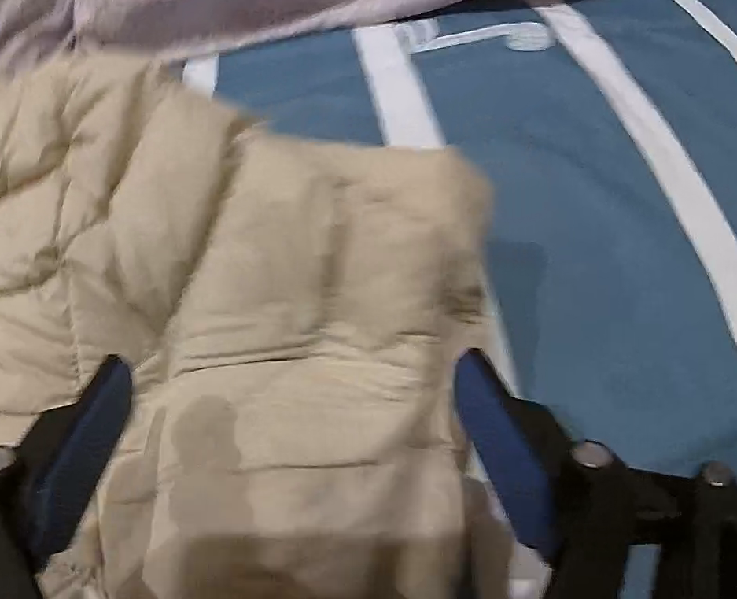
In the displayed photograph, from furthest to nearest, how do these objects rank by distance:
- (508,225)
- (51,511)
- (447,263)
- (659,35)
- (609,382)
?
(659,35)
(508,225)
(609,382)
(447,263)
(51,511)

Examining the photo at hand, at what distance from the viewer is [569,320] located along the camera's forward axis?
189 mm

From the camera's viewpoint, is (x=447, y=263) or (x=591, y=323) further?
(x=591, y=323)

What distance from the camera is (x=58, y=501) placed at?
6.4 cm

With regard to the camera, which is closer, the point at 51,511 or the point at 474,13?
the point at 51,511

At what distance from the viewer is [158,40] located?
0.310m

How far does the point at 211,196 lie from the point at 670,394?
0.192 metres

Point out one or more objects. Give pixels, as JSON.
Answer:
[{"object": "beige jacket", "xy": [217, 270]}]

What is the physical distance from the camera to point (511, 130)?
0.239 metres

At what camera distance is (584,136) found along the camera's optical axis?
0.753 ft

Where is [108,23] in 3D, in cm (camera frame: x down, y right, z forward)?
(-21.4, -20.1, 29.4)

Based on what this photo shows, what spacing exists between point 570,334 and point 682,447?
6.9 centimetres

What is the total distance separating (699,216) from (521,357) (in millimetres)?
120

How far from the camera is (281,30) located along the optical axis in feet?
1.013

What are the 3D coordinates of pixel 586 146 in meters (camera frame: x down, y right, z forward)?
(-0.074, 0.116, 0.226)

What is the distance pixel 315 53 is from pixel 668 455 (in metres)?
0.311

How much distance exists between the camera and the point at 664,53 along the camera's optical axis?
25.0cm

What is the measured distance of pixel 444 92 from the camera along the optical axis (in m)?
0.260
